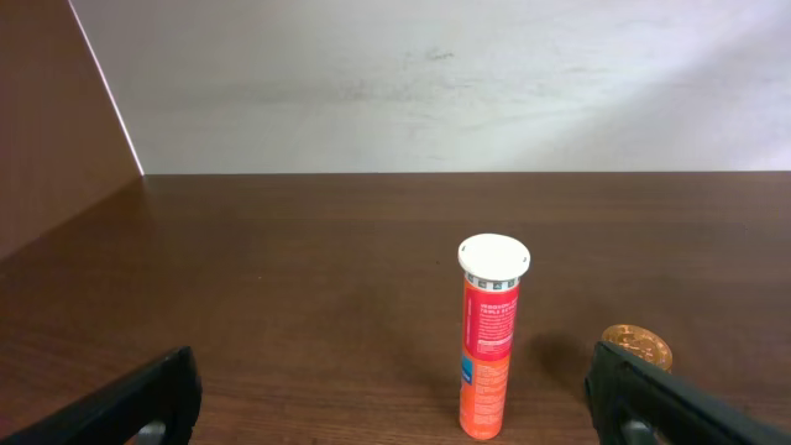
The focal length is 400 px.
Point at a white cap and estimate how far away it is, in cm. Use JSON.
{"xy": [492, 254], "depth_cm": 18.9}
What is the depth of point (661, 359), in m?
0.277
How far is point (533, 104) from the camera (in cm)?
55.9
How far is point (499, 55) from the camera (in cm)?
53.3
